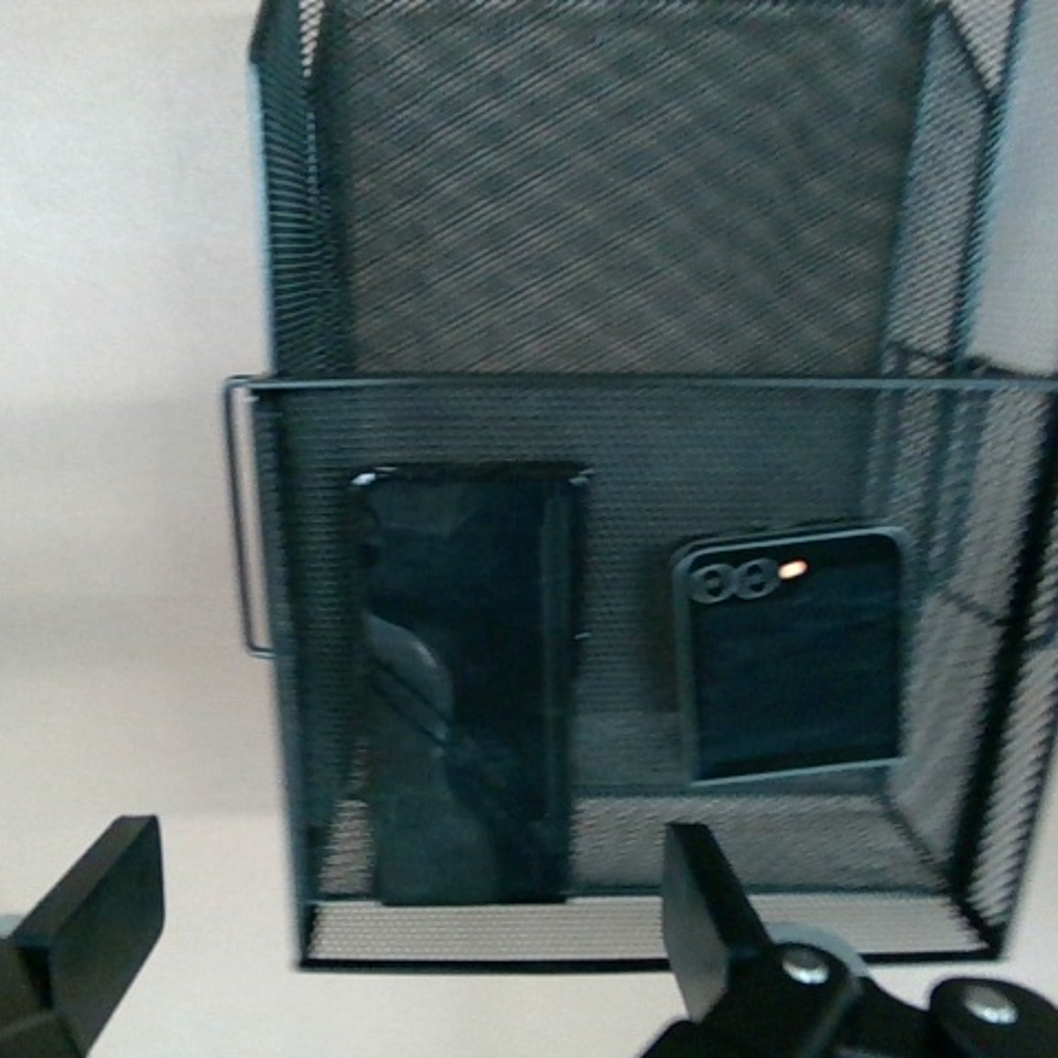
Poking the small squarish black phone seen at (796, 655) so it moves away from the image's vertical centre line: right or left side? left
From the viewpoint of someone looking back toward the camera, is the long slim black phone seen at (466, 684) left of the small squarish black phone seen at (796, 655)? no
